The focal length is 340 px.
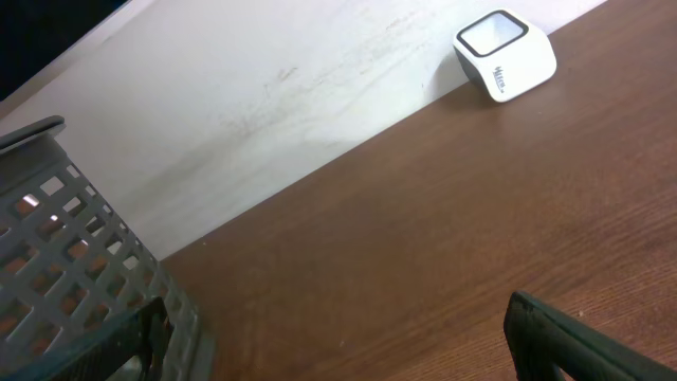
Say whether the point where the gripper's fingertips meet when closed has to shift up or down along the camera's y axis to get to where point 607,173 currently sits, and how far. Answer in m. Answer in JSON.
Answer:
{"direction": "up", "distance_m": 0.050}

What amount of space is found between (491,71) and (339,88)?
0.791ft

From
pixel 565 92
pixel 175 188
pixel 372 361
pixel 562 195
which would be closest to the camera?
pixel 372 361

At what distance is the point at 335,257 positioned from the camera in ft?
1.33

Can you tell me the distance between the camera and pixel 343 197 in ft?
1.67

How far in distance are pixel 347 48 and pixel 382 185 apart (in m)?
0.24

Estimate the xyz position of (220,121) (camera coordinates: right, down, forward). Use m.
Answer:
(-0.208, -0.122, 0.595)

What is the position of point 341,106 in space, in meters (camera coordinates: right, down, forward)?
(0.002, -0.148, 0.598)

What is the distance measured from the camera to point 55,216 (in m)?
0.24

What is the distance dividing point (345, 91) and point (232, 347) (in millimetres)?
422

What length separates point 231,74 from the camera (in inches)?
22.00

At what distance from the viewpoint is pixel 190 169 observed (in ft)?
2.08

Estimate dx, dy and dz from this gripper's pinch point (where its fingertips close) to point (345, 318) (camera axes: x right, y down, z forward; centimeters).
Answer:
(0.6, 8.6, 22.9)

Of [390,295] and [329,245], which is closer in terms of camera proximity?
[390,295]

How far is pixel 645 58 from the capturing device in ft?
1.27

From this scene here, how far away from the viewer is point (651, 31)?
424 millimetres

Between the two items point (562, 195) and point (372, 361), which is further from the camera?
point (562, 195)

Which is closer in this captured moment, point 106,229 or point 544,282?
point 544,282

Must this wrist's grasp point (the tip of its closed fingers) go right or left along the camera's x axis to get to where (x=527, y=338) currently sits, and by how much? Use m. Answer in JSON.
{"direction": "right", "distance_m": 0.047}

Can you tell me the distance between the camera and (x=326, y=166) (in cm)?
63.3

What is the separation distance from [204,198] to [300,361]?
443 mm

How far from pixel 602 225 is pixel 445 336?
0.481 ft

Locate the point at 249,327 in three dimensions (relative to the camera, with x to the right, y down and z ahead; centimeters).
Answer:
(-10.3, 15.4, 38.8)

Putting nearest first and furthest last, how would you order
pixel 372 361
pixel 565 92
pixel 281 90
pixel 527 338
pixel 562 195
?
1. pixel 527 338
2. pixel 372 361
3. pixel 562 195
4. pixel 565 92
5. pixel 281 90

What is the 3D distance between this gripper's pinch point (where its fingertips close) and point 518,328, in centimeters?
4.8

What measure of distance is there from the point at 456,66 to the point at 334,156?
0.857ft

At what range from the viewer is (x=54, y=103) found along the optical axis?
563 mm
